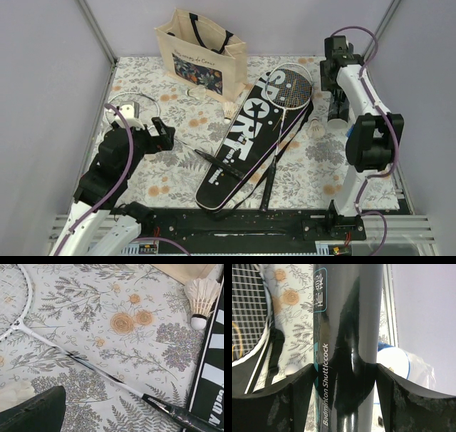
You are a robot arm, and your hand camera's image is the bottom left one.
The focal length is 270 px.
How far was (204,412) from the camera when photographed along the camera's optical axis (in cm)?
39.8

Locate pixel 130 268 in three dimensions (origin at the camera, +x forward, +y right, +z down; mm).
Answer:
(476, 33, -141)

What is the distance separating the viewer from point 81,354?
1.367ft

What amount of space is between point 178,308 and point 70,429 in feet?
0.913

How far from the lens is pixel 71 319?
0.436 m

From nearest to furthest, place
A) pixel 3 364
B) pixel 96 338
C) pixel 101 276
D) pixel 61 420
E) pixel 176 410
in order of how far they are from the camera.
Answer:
pixel 61 420 → pixel 176 410 → pixel 3 364 → pixel 96 338 → pixel 101 276

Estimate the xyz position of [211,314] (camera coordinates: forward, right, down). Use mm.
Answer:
(473, 182, -62)

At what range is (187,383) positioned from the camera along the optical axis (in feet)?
1.397

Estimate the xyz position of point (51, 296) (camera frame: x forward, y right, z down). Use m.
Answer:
(0.446, -0.095, -0.082)

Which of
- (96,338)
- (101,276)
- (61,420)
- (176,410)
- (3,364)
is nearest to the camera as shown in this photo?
(61,420)

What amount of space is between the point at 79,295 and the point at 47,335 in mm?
90

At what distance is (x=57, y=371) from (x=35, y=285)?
0.492 ft

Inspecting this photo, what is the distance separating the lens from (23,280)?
0.450 meters

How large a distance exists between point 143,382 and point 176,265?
24.0 cm

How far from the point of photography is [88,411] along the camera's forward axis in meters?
0.385

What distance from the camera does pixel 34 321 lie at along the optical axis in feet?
1.392

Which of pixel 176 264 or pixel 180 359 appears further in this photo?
pixel 176 264

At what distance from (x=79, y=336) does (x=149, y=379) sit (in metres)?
0.128

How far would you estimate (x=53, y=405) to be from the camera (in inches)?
5.25

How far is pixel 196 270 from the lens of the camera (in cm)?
49.0

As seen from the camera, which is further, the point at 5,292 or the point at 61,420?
the point at 5,292

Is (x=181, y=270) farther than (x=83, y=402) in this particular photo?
Yes

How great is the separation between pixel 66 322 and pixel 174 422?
8.87 inches
